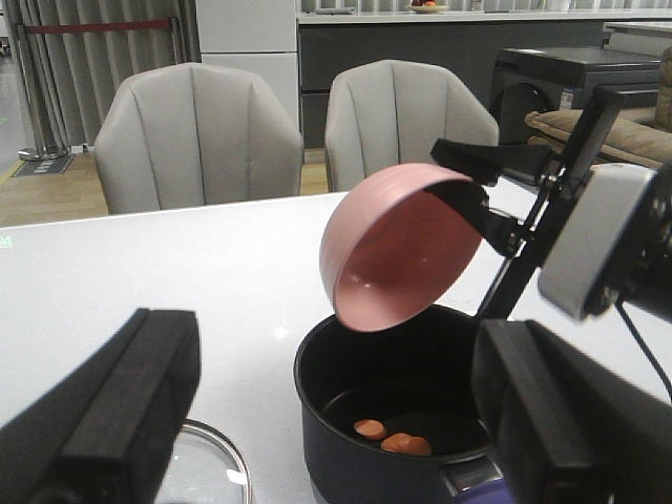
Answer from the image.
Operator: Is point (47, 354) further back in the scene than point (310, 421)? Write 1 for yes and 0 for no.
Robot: 1
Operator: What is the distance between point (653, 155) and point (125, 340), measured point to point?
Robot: 1.702 meters
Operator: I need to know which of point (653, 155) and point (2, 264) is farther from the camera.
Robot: Point (653, 155)
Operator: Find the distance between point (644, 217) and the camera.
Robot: 0.218 meters
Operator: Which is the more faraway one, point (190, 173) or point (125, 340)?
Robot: Point (190, 173)
